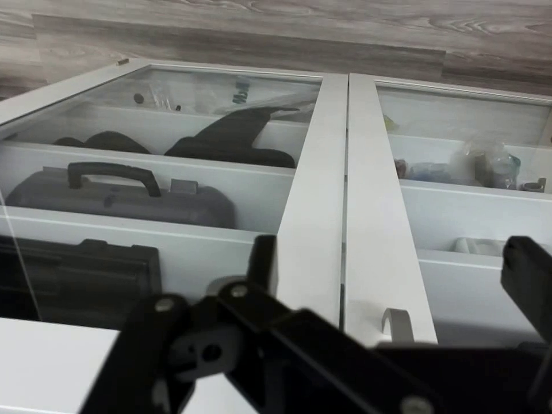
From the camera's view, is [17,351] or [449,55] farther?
[449,55]

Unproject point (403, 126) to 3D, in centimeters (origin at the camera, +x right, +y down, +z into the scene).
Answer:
(35.4, -22.4, 114.4)

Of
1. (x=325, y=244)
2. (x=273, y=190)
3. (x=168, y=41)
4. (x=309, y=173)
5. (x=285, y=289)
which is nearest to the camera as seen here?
(x=285, y=289)

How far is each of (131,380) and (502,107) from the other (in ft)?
4.496

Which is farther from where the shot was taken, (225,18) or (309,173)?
(225,18)

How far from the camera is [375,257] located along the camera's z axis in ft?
1.243

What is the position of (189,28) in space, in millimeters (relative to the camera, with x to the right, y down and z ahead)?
(-260, -543, 1311)

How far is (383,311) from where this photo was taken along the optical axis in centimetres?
31.3

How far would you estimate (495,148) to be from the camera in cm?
86.1

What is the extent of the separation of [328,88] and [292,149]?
0.686ft

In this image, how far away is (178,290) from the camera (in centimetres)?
54.7

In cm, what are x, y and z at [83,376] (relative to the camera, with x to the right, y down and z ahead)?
(-11.4, 10.1, 26.3)

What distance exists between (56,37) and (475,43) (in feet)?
4.224

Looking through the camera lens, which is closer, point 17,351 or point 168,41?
point 17,351

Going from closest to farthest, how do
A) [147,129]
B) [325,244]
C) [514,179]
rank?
[325,244] → [514,179] → [147,129]

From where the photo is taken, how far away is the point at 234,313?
0.107m

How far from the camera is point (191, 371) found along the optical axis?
11.6cm

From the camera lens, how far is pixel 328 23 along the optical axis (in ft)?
4.053

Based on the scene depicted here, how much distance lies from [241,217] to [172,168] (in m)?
0.137

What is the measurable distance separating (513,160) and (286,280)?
2.371 feet

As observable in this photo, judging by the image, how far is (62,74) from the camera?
145.0cm

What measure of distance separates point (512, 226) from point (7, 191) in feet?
2.674

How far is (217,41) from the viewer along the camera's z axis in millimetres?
1313
